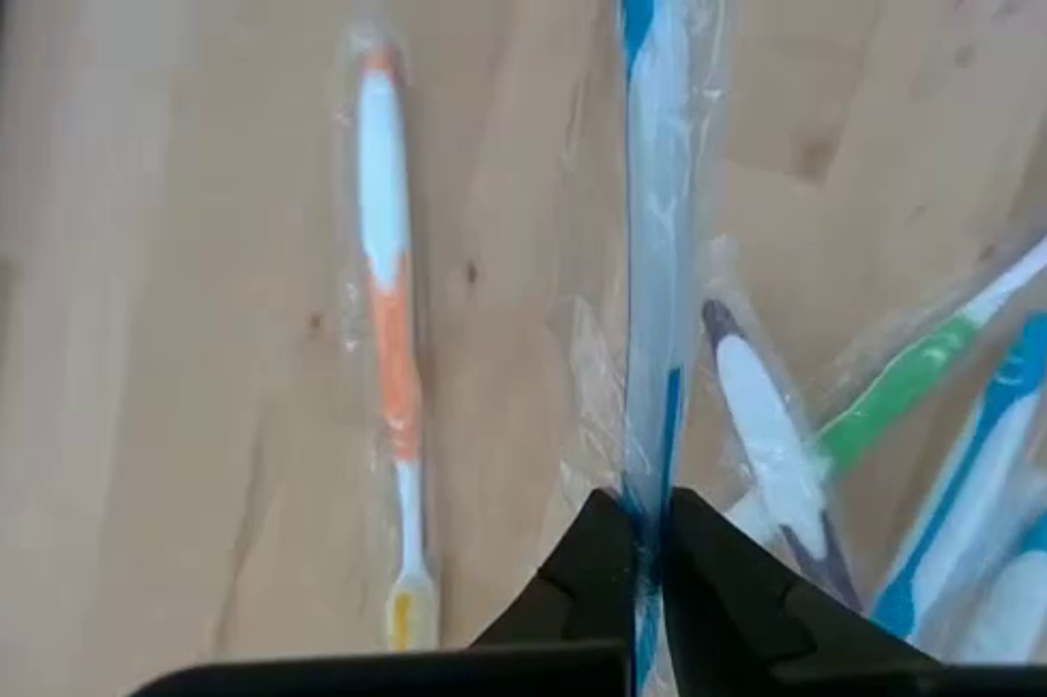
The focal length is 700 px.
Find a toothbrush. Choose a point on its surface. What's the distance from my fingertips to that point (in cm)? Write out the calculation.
Where the fingertips would meet: at (647, 514), depth ≈ 11.0 cm
Toothbrush: at (990, 447), depth ≈ 18.2 cm
Forward = object depth - fingertip depth = 18.2 - 11.0 = 7.2 cm
Right of the fingertips ≈ 9.8 cm
Down from the fingertips ≈ -0.5 cm
Total distance = √(forward² + right² + down²) = √(7.2² + 9.8² + (-0.5)²) = 12.2 cm
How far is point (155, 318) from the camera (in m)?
0.21
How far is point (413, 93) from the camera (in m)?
0.19
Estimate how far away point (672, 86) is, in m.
0.18
